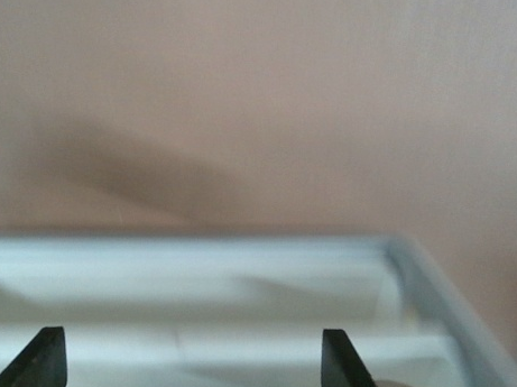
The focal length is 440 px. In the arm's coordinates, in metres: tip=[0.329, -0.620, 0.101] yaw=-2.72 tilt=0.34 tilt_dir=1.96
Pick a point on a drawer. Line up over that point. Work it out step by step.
Drawer: at (184, 286)
Spot straight below the gripper: (204, 219)
Offset right in the picture ≈ -0.012 m
Offset up in the picture ≈ -0.032 m
Picture right, in the arm's axes = (cos(yaw), sin(yaw)) = (cos(-2.72), sin(-2.72)) = (-0.912, -0.409)
Picture up, in the arm's axes = (-sin(yaw), cos(yaw)) = (0.409, -0.912)
Move = offset right × picture right + offset up × picture up = -0.012 × (-0.912, -0.409) + (-0.032) × (0.409, -0.912) = (-0.002, 0.034) m
Target = tip + move = (0.329, -0.620) + (-0.002, 0.034) = (0.327, -0.586) m
Length of the move = √((-0.002)² + 0.034²) = 0.034 m
Lined up to begin with (within 0.02 m)? 0.034 ≥ 0.02, so no
